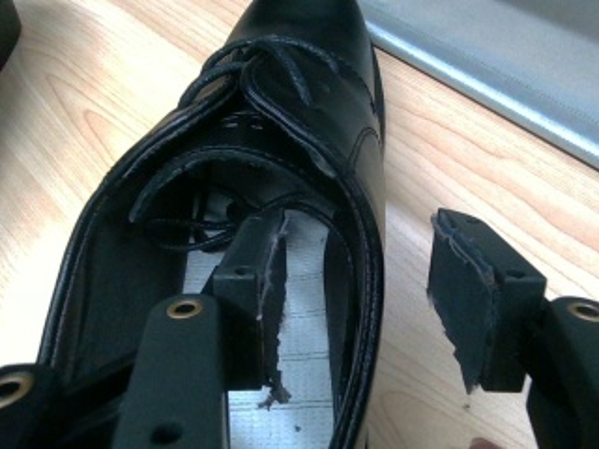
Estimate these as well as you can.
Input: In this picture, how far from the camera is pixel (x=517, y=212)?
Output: 7.5 inches
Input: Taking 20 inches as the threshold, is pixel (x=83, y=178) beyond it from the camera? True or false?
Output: false
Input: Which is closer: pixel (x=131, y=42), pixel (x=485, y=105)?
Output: pixel (x=485, y=105)
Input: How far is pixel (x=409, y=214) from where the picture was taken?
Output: 7.7 inches
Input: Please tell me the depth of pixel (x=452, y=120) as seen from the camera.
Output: 8.7 inches
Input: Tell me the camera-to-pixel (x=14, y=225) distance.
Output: 8.7 inches
